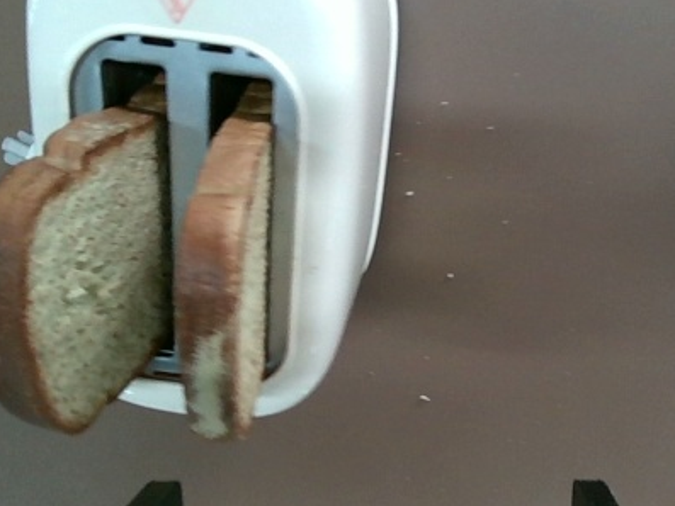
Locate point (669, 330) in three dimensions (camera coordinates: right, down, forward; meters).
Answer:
(0.231, 0.054, 0.435)

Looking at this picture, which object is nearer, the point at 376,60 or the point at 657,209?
the point at 376,60

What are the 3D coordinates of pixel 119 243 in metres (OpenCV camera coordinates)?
(-0.080, -0.004, 0.258)

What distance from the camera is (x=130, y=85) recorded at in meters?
0.283

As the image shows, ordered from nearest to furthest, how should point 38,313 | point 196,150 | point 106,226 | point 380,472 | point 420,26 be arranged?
1. point 38,313
2. point 106,226
3. point 196,150
4. point 420,26
5. point 380,472

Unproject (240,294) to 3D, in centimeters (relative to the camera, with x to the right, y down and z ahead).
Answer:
(-2.9, 1.3, 21.0)

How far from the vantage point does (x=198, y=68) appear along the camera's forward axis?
0.838ft

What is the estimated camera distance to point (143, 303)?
11.21 inches

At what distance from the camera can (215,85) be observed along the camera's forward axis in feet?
0.856

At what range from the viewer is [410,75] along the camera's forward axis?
1.304 ft

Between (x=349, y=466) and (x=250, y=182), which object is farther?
(x=349, y=466)

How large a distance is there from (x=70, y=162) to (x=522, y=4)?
10.57 inches

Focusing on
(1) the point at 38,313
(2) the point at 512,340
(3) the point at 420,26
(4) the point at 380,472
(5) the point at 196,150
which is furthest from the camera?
(4) the point at 380,472

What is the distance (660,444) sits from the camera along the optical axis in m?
0.471

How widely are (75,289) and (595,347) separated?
34.8 cm

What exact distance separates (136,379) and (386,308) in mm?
196

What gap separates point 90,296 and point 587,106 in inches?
11.71

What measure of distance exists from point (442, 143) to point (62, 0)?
0.232m

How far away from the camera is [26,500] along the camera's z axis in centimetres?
57.4

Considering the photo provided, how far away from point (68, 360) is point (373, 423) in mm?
301

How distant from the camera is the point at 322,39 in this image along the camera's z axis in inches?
9.49

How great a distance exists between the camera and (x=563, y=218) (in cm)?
41.6
